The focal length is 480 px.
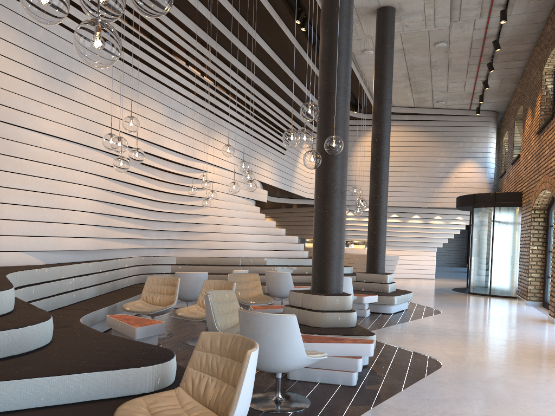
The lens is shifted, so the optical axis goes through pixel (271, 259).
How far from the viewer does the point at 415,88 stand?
14.7 m

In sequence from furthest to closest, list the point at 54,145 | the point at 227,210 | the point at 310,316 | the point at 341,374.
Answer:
the point at 227,210
the point at 54,145
the point at 310,316
the point at 341,374

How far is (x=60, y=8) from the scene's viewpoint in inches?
68.2

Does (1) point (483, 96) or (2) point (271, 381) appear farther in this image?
(1) point (483, 96)

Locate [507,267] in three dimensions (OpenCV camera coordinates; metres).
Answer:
(6.17, 0.21, 12.52)

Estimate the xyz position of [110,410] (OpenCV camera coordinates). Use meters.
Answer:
(-0.85, 0.80, 2.52)

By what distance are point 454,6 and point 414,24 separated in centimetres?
85

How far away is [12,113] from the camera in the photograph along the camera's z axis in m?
5.40

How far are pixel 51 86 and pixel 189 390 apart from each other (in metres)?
4.89

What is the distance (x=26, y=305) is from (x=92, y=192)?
11.2 feet

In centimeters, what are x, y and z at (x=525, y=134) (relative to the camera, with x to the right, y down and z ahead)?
(652, -322, 1228)

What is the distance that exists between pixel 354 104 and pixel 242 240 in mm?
8211

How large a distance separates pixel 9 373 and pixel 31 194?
377cm

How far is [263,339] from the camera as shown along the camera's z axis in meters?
3.55

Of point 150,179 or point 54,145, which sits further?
point 150,179

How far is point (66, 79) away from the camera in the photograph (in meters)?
6.15

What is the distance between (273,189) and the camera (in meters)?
14.8

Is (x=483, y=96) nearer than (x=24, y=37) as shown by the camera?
No

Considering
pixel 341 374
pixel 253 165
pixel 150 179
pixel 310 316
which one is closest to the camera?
pixel 341 374

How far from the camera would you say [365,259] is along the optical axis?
1766 centimetres

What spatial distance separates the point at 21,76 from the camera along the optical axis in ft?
18.1

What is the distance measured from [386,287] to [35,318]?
23.8 feet

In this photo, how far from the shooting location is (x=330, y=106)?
5.41 meters
